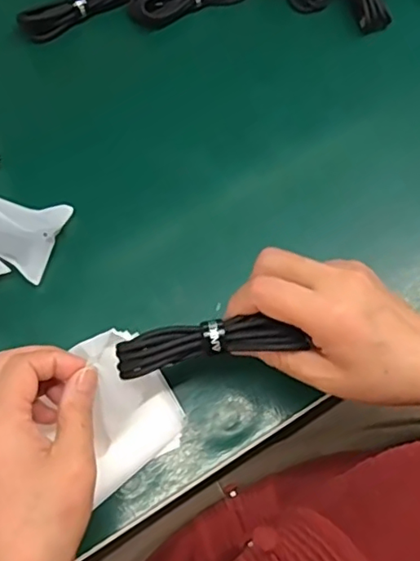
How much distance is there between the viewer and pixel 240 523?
0.365m

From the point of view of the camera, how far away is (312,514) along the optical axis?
258mm

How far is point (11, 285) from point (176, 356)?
0.158 metres

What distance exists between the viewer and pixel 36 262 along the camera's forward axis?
1.338 ft

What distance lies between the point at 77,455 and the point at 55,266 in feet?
0.583

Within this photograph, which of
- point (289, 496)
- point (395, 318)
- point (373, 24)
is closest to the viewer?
point (395, 318)

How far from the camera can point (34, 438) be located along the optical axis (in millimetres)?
290

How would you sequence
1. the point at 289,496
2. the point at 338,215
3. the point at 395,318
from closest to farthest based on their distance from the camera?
the point at 395,318, the point at 289,496, the point at 338,215

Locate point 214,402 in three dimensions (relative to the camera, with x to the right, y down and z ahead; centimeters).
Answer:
(0.3, 8.4, 39.2)

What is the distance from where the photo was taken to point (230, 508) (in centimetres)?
37.7

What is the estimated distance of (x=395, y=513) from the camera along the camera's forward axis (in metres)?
0.239

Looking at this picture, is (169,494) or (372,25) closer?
(169,494)

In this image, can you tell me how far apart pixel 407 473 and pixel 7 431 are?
190 mm

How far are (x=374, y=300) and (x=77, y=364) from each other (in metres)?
0.172

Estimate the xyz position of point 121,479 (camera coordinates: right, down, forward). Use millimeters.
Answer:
(-57, 127, 363)

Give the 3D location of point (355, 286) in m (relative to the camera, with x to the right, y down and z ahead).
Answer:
(0.078, 0.003, 0.308)

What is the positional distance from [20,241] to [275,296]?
0.653 ft

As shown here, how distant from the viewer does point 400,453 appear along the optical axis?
0.262m

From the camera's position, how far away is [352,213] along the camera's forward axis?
823 millimetres

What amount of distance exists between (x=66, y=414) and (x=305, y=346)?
13.8cm

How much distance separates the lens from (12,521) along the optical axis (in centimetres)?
27.5

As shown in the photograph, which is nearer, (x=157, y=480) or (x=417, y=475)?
(x=417, y=475)

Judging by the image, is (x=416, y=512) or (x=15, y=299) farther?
(x=15, y=299)
